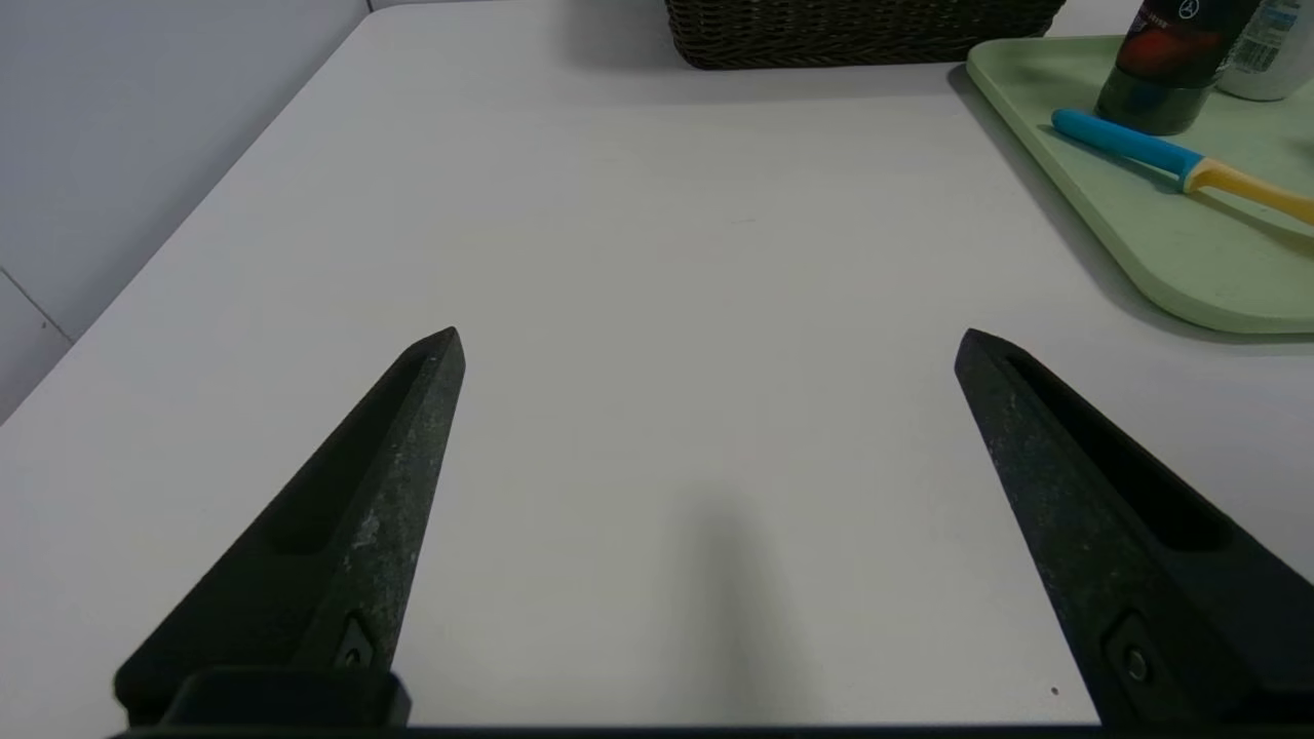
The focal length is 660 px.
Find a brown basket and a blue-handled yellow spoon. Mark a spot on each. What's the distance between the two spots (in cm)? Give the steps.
Brown basket: at (736, 34), depth ≈ 40.5 cm
Blue-handled yellow spoon: at (1202, 172), depth ≈ 29.4 cm
Offset across the image ≈ 22.7 cm
Depth offset = 40.5 − 29.4 = 11.1 cm
Total distance = √(offset across the image² + depth offset²) = √(22.7² + 11.1²) = 25.3 cm
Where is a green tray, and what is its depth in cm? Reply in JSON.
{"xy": [1211, 253], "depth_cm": 27.6}
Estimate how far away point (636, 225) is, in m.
0.31
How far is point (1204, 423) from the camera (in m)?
0.22
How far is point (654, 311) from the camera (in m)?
0.27
